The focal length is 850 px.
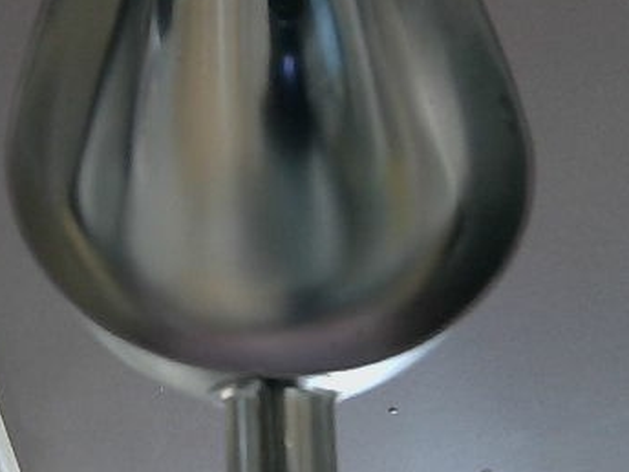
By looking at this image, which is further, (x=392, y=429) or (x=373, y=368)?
(x=392, y=429)

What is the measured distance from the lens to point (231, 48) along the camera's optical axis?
4.77 inches

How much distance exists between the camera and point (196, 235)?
11.4 centimetres

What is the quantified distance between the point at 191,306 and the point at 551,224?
12.46 inches

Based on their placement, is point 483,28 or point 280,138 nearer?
point 280,138

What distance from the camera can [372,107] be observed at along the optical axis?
4.82 inches

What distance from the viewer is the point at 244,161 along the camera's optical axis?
0.382 feet

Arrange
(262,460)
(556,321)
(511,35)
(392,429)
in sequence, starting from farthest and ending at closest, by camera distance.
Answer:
(392,429) > (556,321) > (511,35) > (262,460)

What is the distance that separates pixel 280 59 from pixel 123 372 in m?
0.34

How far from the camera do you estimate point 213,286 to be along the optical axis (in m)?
0.11

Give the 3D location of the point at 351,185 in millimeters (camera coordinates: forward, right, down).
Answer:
(118, 5, -7)

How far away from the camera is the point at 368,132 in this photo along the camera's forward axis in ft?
0.40

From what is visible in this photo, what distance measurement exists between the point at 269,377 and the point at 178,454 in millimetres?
386

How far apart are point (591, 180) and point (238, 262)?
1.018ft

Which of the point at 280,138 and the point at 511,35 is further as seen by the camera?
the point at 511,35

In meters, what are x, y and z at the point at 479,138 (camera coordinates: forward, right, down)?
(0.131, 0.024, -0.014)

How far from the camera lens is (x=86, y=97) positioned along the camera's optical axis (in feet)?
0.41

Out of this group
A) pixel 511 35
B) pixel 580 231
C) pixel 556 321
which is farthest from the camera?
pixel 556 321

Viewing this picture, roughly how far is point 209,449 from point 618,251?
0.24 meters

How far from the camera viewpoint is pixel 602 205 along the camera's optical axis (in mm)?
400

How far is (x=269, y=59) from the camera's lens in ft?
0.40

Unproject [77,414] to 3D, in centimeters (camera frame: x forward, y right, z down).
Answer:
(45.1, -13.1, 9.8)

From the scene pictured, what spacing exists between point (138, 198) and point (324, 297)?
0.097ft
